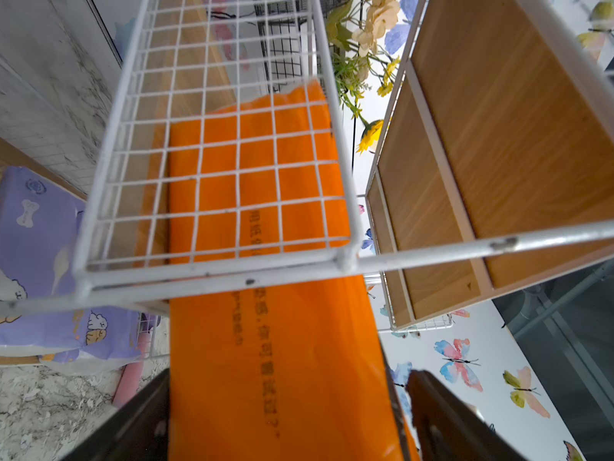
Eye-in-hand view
My camera shows the orange pack near x=278, y=372; should I move up or down in this frame to point straight at it?
Up
Depth to the orange pack near x=278, y=372, please.
76 mm
Give the horizontal offset in the image from the fingertips to the orange pack near x=278, y=372.
5 mm left
